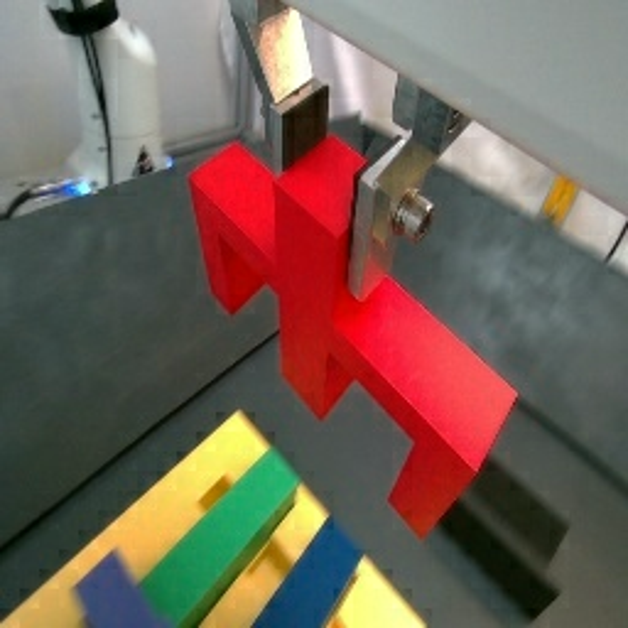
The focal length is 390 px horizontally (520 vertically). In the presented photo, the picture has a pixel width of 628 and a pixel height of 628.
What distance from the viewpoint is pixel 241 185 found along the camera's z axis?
0.596 ft

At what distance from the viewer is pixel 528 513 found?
0.431 meters

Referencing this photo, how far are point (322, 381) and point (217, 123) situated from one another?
104.5 cm

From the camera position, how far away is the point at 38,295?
37.0cm

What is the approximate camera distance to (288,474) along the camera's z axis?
1.127 ft

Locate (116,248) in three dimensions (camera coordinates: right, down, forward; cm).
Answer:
(-21.0, -5.6, 42.3)

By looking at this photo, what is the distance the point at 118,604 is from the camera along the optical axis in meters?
0.247

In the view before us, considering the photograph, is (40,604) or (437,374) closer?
(437,374)

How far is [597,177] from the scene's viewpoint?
6.0cm

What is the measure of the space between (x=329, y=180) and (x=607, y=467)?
58.6 cm

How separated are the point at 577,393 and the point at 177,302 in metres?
0.557

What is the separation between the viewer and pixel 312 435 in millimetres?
474

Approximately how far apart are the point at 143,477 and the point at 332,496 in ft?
0.672

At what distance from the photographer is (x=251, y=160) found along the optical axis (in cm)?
19.1

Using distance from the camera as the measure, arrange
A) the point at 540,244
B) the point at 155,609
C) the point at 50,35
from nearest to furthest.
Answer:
the point at 155,609 < the point at 540,244 < the point at 50,35

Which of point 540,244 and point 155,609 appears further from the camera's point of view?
point 540,244

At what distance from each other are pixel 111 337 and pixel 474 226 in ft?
1.821

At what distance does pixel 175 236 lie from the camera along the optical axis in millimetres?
471

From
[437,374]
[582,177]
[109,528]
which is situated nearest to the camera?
[582,177]

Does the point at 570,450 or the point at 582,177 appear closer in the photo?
the point at 582,177

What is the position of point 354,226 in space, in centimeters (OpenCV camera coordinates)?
(1.5, -2.1, 12.1)

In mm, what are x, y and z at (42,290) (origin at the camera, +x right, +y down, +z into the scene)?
(-259, -19, 373)

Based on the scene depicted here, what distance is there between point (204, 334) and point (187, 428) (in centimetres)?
8.9
